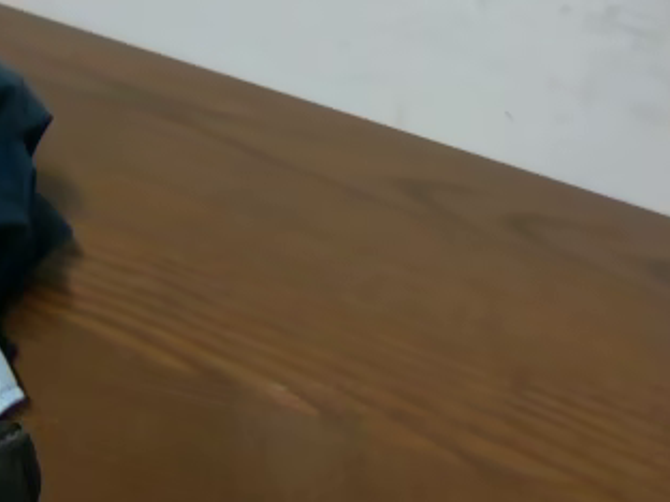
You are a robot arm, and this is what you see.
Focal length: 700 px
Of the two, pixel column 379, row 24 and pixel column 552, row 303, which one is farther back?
I think pixel column 379, row 24.
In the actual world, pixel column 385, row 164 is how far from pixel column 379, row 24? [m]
That's roughly 0.123 meters.
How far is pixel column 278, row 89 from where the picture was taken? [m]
Approximately 0.632 meters.
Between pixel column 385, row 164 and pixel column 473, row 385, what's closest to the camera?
Pixel column 473, row 385.
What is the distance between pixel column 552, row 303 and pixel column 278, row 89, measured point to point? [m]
~0.322 meters
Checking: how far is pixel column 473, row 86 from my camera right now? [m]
It's roughly 0.590 meters from the lens.
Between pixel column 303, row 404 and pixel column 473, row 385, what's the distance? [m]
They're about 0.095 meters apart.
